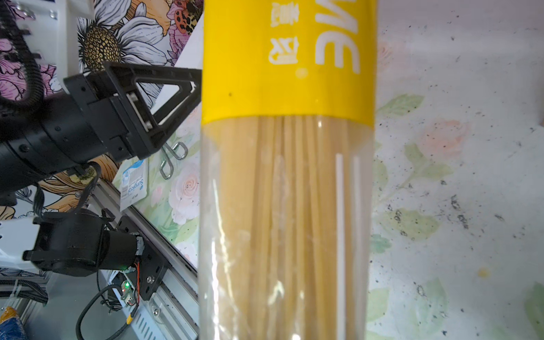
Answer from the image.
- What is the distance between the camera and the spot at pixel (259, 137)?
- 0.066 m
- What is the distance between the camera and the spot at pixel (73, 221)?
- 0.349 m
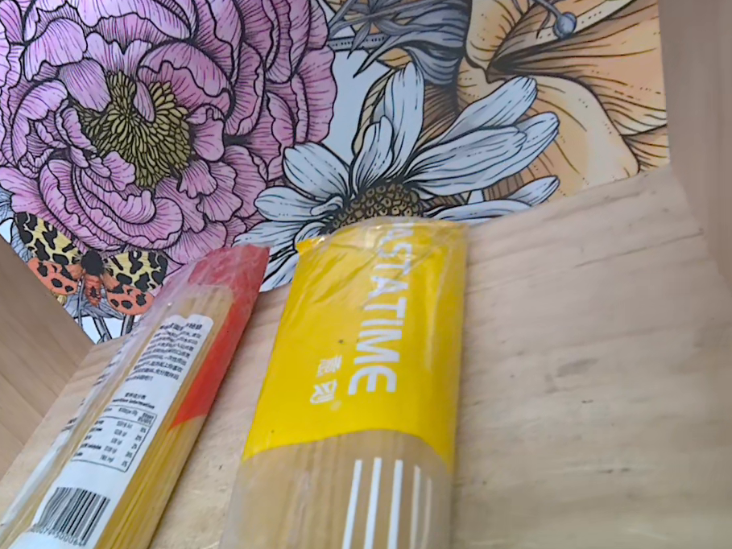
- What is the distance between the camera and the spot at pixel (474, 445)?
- 0.185 m
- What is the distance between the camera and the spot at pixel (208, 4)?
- 0.441 m
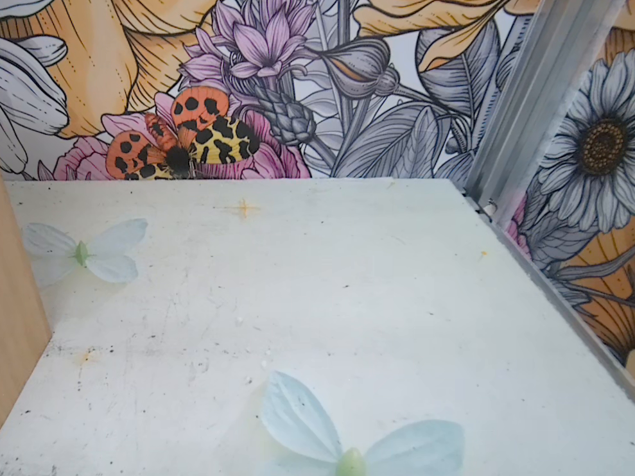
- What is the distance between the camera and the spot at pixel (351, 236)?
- 0.382 m
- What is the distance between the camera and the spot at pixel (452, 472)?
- 0.226 m
